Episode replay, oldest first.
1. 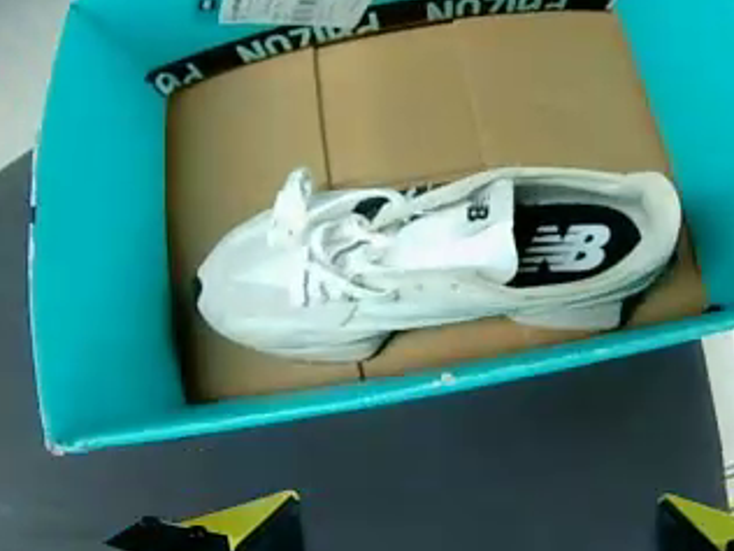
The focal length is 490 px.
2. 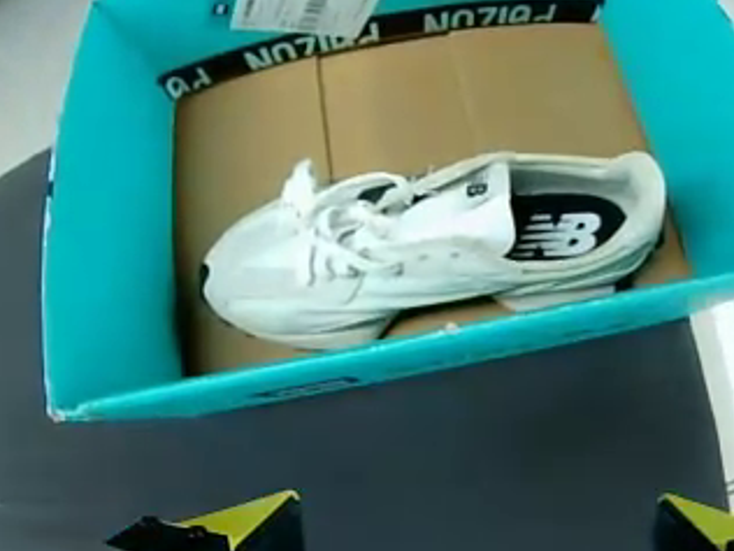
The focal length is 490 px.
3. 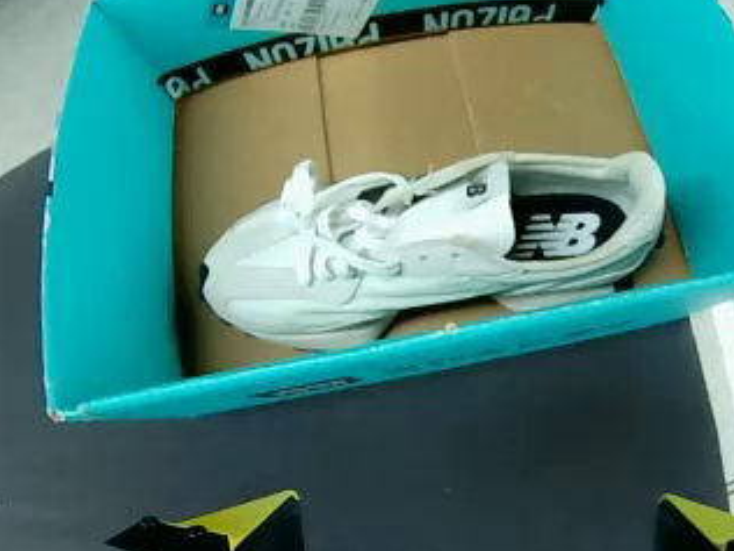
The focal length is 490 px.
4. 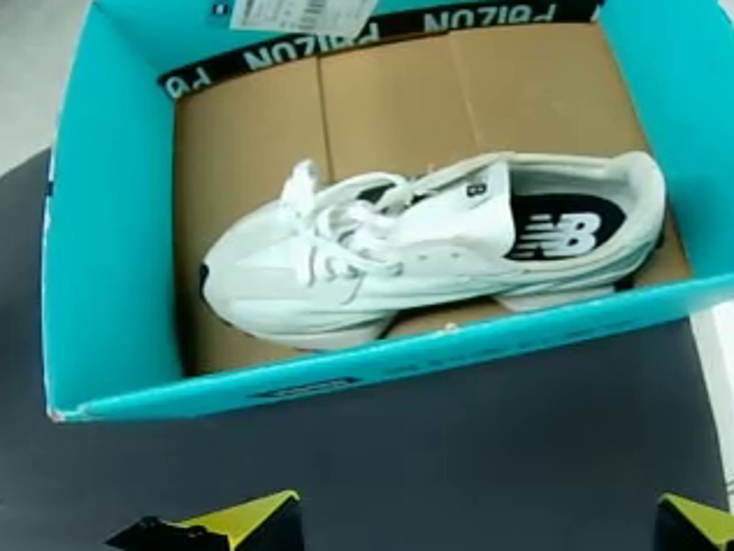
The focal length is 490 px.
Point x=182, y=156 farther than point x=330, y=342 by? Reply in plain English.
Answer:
Point x=182, y=156 is 8.9 centimeters farther back.
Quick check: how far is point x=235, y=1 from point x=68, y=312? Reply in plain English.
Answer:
Close to 24.4 centimeters.
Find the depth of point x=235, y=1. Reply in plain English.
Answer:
About 32.4 centimeters from the camera.
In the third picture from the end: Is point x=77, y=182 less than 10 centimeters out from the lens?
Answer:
no
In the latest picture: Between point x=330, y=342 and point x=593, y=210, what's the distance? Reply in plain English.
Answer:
Approximately 18.9 centimeters.
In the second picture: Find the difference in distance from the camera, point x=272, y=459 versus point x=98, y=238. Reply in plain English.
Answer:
Point x=272, y=459 is 5.7 centimeters farther back.
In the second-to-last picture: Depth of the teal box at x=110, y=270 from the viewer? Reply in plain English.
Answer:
28.7 centimeters or so.
